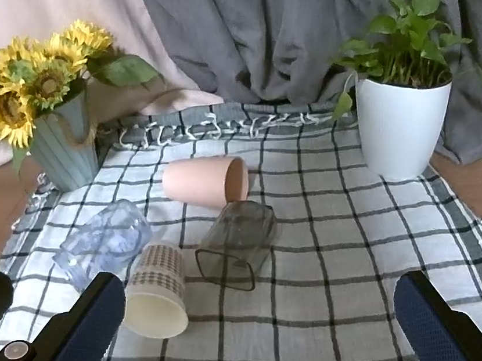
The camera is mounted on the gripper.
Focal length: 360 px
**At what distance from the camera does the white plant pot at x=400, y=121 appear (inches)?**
About 17.3 in.

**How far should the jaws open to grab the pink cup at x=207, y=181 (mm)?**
About 66 mm.

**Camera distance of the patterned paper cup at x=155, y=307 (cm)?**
About 31.5 cm.

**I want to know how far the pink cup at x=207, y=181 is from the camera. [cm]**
About 46.5 cm.

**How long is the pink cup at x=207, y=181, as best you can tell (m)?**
About 0.120 m.

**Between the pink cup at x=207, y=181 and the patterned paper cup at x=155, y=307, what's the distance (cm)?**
About 19.3 cm.

